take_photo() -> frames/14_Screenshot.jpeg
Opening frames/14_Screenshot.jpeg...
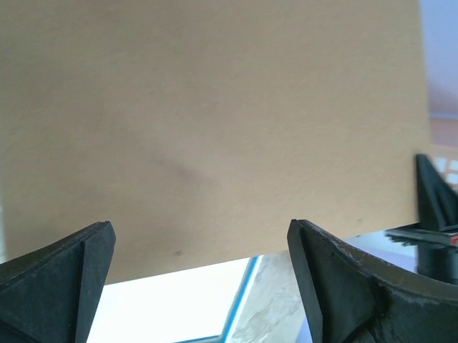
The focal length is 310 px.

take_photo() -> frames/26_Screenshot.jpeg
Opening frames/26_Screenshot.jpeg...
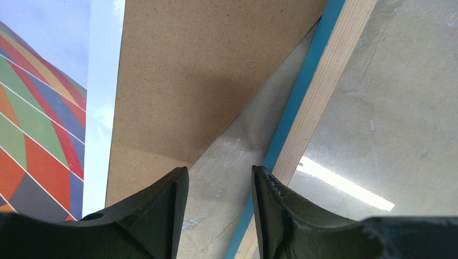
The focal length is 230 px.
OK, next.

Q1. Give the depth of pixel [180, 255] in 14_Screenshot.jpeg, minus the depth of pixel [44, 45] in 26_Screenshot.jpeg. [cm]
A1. 10.5 cm

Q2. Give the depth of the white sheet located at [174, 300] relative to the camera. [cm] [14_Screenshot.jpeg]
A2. approximately 45.1 cm

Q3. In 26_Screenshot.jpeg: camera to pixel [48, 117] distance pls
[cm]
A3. approximately 14.5 cm

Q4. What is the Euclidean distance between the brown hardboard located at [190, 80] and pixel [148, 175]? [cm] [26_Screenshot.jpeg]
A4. approximately 7.6 cm

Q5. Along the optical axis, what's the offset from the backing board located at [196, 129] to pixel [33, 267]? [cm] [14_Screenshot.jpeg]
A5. approximately -15.7 cm

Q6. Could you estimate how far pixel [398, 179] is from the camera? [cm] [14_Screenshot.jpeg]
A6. approximately 31.8 cm

